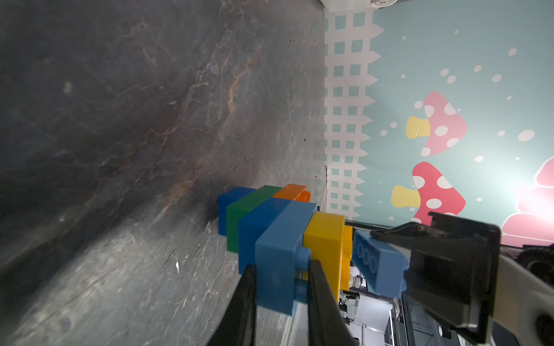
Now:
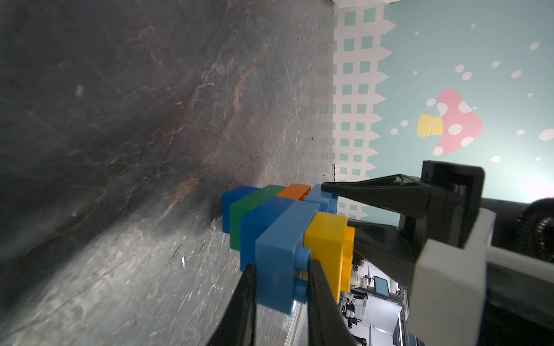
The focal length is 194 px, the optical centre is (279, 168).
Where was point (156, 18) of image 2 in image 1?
[149, 15]
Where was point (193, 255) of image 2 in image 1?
[188, 260]
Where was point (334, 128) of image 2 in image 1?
[325, 129]
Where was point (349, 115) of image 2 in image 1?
[340, 117]
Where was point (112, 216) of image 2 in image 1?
[103, 220]
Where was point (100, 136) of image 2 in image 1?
[90, 137]
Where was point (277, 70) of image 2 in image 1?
[271, 72]
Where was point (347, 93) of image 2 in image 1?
[338, 96]
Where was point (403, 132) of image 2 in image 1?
[392, 133]
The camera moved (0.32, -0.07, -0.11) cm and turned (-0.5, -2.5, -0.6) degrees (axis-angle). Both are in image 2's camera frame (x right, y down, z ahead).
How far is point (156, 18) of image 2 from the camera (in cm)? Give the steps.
In image 1: (149, 15)
Lens distortion: small, but non-square pixels can throw off triangulation
Depth by eye ≈ 9.7 cm
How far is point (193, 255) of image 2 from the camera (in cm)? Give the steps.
In image 1: (188, 260)
Lens distortion: small, but non-square pixels can throw off triangulation
Depth by eye ≈ 13.4 cm
